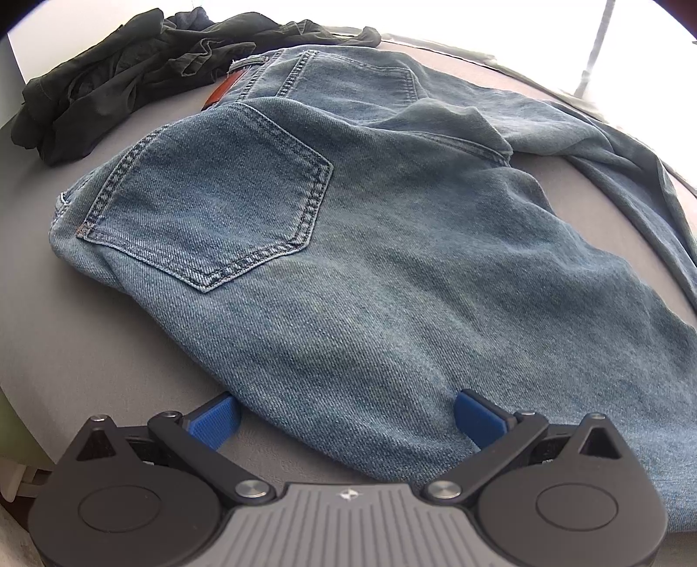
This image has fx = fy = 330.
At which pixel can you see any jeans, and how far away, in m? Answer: (349, 244), 0.182 meters
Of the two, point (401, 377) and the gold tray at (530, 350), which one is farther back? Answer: No gold tray in view, so I can't say.
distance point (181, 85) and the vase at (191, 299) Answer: I'd need a view that shows the vase, and this one doesn't.
